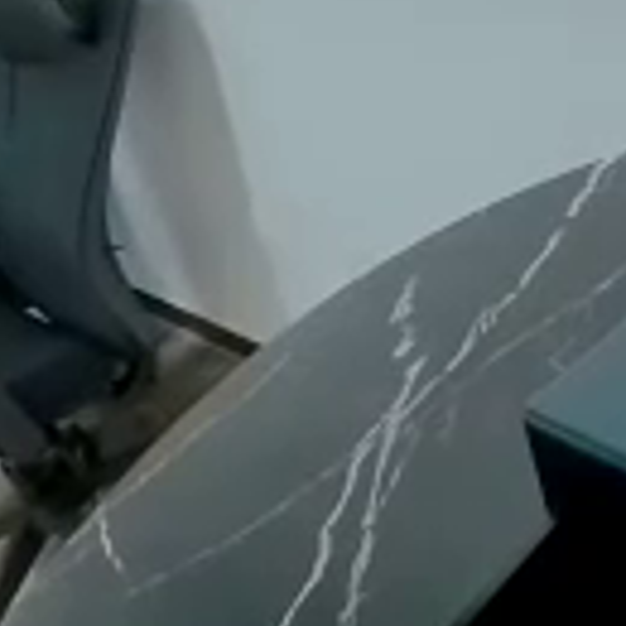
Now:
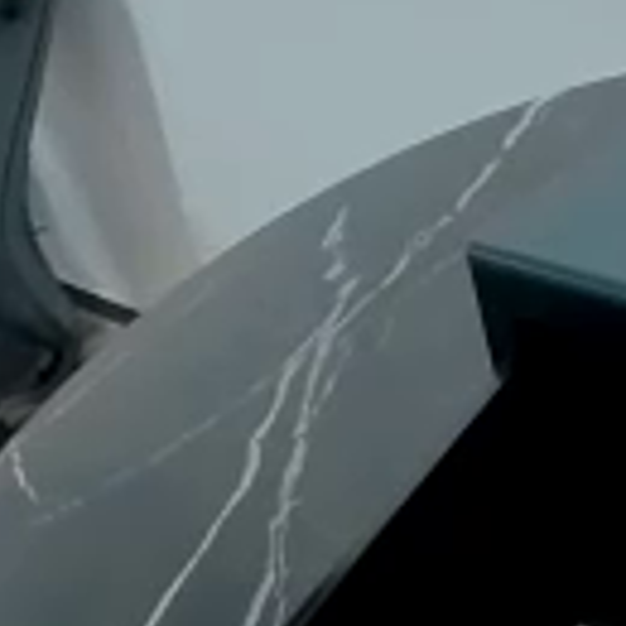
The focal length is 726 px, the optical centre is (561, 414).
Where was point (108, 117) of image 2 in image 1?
[184, 132]
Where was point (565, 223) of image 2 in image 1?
[614, 395]
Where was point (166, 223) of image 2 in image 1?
[237, 231]
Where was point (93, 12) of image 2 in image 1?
[170, 33]
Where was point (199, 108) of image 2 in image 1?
[274, 132]
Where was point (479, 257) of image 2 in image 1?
[531, 422]
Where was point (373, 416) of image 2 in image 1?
[435, 511]
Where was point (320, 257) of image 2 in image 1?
[389, 333]
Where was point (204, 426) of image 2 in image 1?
[279, 509]
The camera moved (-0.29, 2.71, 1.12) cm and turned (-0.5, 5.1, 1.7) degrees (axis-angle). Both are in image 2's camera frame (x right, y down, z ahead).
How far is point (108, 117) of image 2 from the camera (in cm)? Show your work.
Match in image 1: (184, 132)
Lens distortion: too large to triangulate
Depth ≈ 103.0 cm
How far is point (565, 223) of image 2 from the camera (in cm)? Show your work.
Match in image 1: (614, 395)
Lens distortion: small
With the camera's turn undone = (614, 395) rotated by (0.5, -5.1, -1.7) degrees = (549, 388)
Parallax in y = 388 - 223 = 165 px
Pixels from centre = 388 - 414 = -26 px
Depth = (focal length × move down - pixels from centre × move ahead) / parallax = (726 × 2.71 - (-26) × 1.12) / 165 = (1967.46 - (-29.12)) / 165 = 1996.58 / 165 = 12.1 cm
